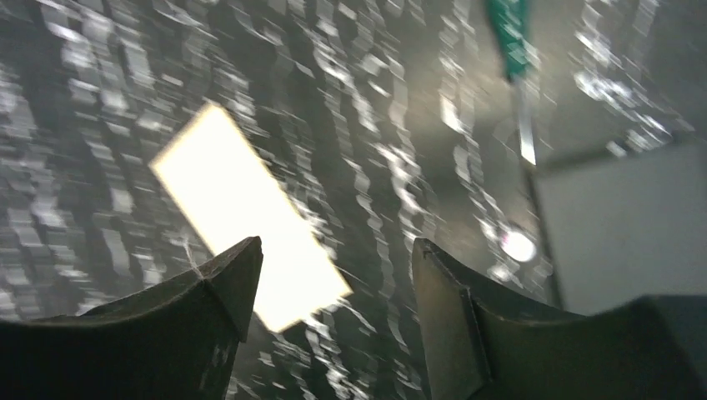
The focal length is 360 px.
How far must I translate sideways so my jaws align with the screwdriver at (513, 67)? Roughly 5.0 in right for the screwdriver at (513, 67).
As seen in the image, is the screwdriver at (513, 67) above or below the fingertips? In the image, the screwdriver at (513, 67) is above the fingertips.
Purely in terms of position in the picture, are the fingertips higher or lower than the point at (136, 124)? The fingertips are lower in the picture.
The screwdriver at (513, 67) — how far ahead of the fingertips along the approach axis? It's 6.3 in.
